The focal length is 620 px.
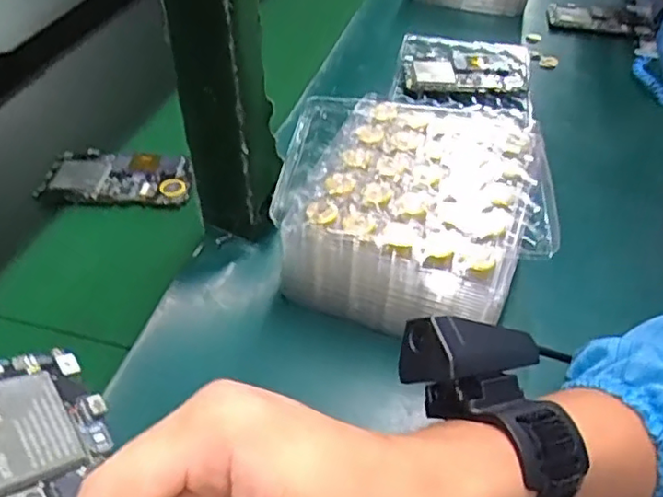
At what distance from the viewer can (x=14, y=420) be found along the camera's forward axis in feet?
0.785

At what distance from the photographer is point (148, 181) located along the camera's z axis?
1.740ft

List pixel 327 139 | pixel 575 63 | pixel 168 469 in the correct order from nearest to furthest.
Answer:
1. pixel 168 469
2. pixel 327 139
3. pixel 575 63

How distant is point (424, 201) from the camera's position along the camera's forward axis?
1.283ft

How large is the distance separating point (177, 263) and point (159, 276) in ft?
0.050

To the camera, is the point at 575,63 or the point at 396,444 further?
the point at 575,63

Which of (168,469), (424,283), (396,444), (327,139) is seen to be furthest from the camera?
(327,139)

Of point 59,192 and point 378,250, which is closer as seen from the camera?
point 378,250

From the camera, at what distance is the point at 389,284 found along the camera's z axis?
1.231 ft

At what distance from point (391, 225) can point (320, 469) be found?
0.194m

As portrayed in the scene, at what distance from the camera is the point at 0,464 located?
22.5 cm

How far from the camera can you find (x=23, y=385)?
251 mm

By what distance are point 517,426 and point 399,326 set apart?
15.1 centimetres

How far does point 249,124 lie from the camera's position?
0.388 m

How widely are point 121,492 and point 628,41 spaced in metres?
0.743

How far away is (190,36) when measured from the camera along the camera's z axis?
351 mm

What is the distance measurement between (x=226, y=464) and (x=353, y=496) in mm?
43

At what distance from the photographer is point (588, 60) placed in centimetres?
68.2

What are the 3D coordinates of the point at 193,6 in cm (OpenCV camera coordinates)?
(-7.4, -13.1, 33.8)

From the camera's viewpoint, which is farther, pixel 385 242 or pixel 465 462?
pixel 385 242

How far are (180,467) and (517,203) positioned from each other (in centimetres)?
26.6

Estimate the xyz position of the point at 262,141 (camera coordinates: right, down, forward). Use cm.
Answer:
(-4.5, -7.1, 41.0)

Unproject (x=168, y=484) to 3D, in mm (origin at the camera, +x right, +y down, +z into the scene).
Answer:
(-52, 76, 200)
